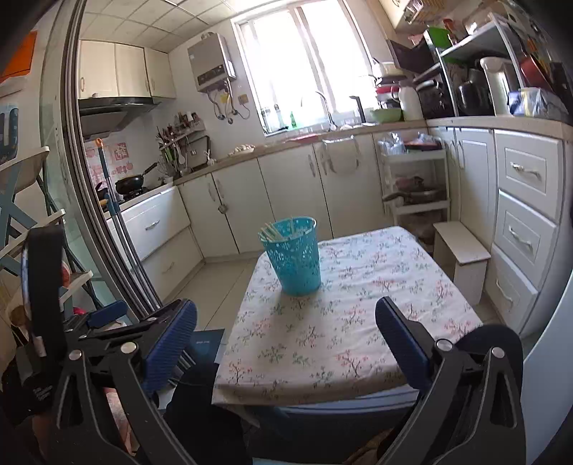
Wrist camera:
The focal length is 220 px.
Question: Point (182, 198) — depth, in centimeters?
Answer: 158.8 centimeters

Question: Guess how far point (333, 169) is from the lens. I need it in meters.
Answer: 1.172 meters

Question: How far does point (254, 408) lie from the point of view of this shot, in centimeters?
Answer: 36.8 centimeters

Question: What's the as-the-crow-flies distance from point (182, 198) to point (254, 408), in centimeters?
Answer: 159.5 centimeters

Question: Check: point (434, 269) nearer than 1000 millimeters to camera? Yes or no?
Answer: Yes

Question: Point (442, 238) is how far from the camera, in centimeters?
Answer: 84.8 centimeters

